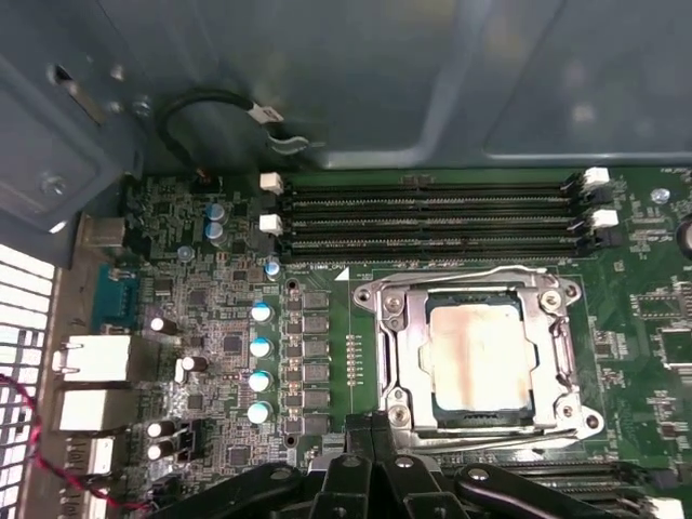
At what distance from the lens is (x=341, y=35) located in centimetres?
13.4

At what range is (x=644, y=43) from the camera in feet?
0.447

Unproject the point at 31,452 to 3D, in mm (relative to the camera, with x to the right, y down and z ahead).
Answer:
(-105, 64, 143)

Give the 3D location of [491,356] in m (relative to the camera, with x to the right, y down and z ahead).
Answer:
(0.061, 0.038, 0.178)

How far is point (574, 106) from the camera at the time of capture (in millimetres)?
168

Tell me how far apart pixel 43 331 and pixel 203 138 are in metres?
0.095

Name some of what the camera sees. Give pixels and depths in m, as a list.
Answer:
- green motherboard [216,346]: 0.187 m
- cpu cover [406,357]: 0.180 m

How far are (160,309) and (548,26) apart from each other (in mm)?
182

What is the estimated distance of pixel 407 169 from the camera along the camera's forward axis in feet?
0.690

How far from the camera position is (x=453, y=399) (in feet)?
0.570

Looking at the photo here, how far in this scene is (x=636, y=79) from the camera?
15.3cm

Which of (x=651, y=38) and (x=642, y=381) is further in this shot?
(x=642, y=381)

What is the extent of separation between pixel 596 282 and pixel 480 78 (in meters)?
0.109

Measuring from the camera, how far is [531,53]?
0.459 ft

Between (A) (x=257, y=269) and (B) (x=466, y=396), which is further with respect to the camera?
(A) (x=257, y=269)

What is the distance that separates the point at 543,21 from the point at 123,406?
19.8 cm

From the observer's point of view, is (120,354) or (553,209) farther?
(553,209)

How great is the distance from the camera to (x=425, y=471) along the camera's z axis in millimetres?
106
